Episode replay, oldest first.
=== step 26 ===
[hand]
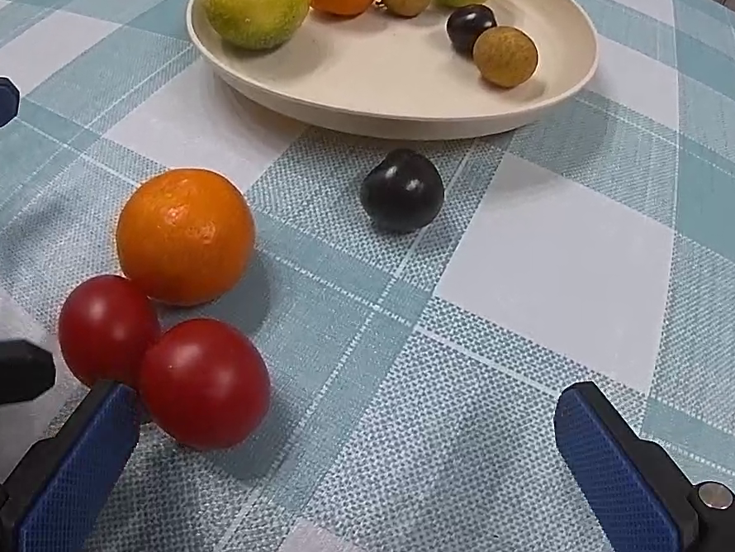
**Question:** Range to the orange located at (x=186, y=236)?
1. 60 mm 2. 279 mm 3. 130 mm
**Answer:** 3

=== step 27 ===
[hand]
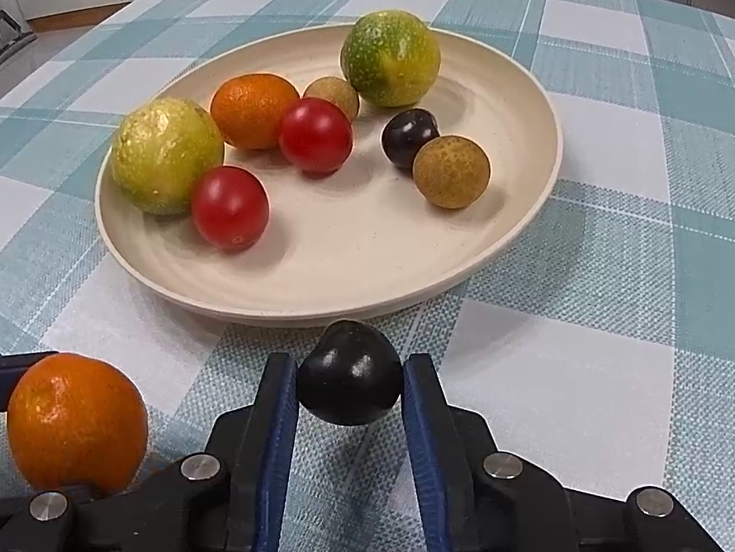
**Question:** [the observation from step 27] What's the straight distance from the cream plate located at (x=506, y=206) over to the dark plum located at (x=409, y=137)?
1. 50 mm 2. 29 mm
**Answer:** 1

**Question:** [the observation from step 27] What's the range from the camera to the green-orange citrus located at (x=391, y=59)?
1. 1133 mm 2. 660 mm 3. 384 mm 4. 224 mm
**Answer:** 4

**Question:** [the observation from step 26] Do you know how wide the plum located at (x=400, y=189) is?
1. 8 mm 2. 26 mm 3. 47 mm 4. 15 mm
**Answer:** 2

